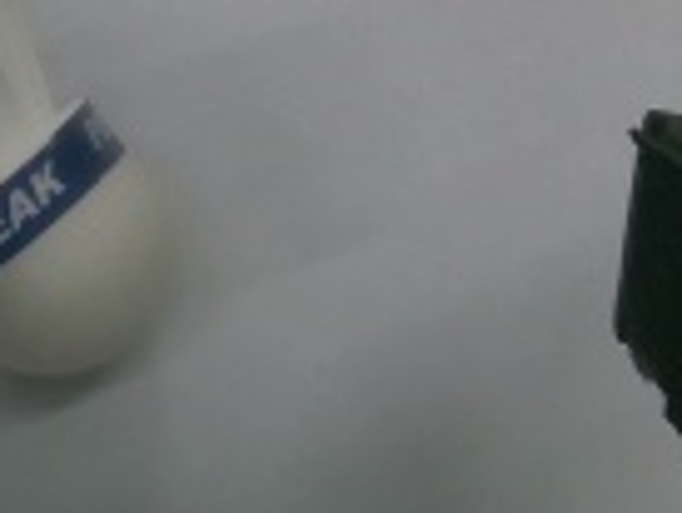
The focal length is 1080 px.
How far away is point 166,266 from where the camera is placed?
0.13 meters

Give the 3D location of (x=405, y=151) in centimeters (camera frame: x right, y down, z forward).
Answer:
(0.8, -1.4, 14.2)

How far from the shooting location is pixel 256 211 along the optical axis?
0.13 metres

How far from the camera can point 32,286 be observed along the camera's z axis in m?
0.10

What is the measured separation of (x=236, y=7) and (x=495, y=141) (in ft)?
0.13

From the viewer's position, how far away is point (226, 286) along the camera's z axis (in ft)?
0.43

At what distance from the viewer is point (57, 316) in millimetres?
109

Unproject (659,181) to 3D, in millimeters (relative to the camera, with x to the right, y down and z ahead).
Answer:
(26, -7, 95)

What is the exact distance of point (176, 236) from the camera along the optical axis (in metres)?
0.13

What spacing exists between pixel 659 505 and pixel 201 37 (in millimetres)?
81

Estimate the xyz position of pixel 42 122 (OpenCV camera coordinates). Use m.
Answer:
(-0.027, -0.012, 0.094)

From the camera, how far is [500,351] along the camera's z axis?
0.463 ft

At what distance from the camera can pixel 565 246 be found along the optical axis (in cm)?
14.7

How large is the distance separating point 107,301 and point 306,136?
3.8 centimetres

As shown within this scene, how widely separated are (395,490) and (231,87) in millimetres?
53

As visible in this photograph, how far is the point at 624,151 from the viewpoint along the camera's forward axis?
0.15m
